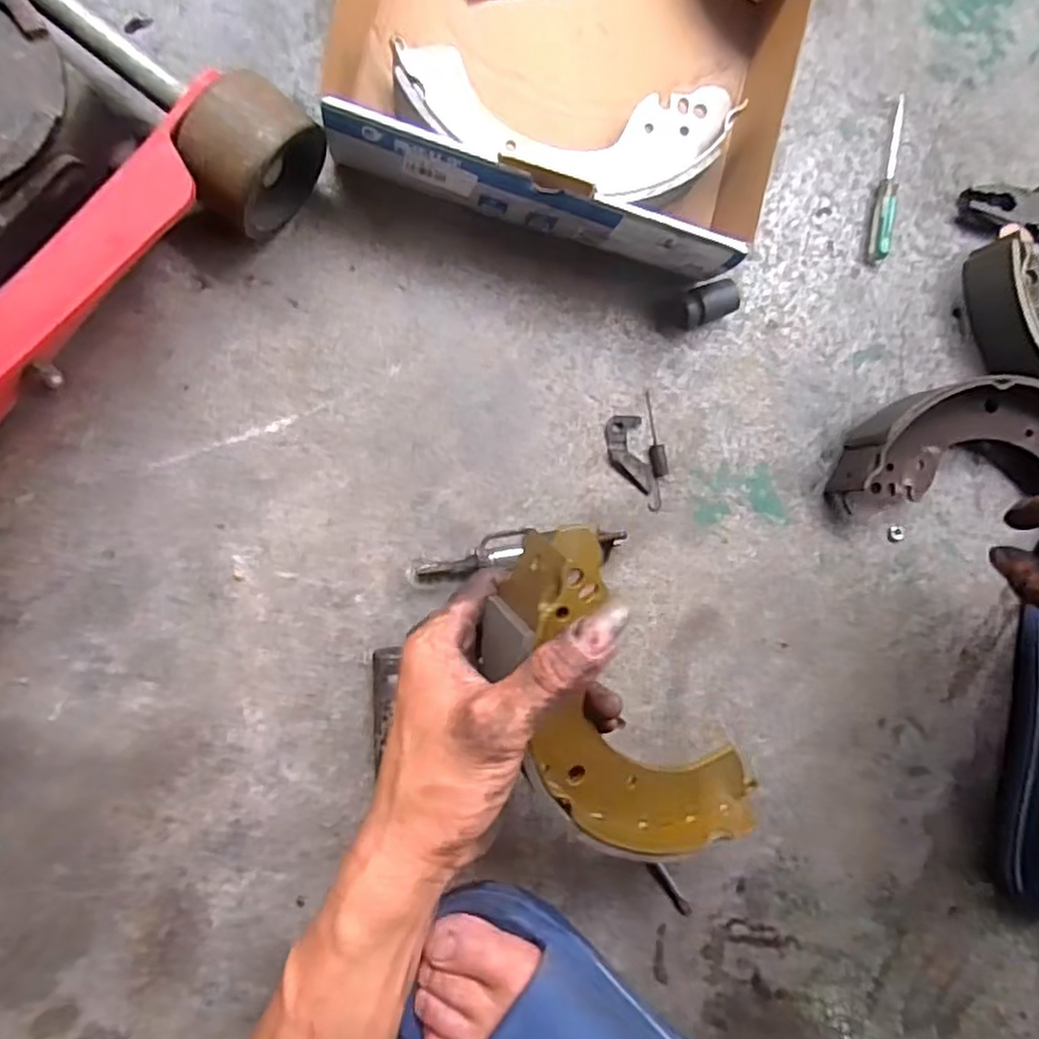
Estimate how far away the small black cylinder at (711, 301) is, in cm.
44.8
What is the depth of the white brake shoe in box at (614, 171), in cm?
41.6
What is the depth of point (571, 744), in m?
0.318
